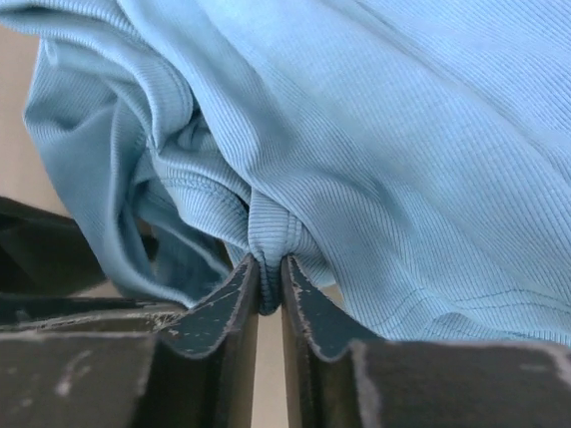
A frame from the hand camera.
How far away does pixel <410, 235> sit from the point where this was shot (metres)? Round it.
0.15 meters
How far away does pixel <333, 41> sit from the point where this was shot (metres)? Round it.
0.14 meters
How far away does pixel <400, 347> sit from the point where this was shot (metres)? Round it.
0.03 meters
How far away does pixel <450, 225> sit from the point where this was shot (metres)? Round it.
0.14 meters
